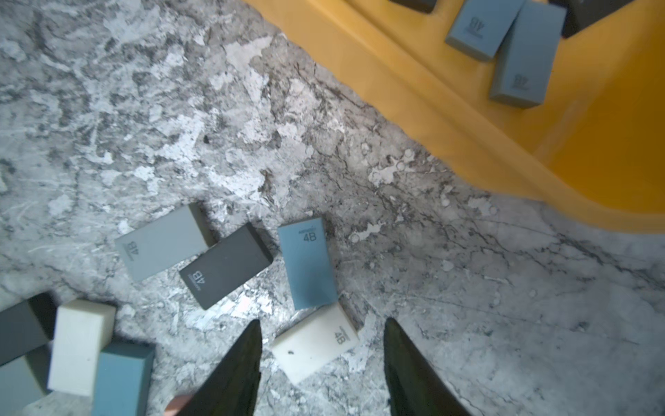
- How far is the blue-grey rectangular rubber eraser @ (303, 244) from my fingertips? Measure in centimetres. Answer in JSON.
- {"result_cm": 4.5}
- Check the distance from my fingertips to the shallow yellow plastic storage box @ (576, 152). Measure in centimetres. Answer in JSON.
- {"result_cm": 15.3}
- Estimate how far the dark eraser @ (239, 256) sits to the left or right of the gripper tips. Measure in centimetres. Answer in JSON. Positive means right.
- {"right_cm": -4.7}
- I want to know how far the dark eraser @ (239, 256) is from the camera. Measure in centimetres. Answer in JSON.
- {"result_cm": 12.6}
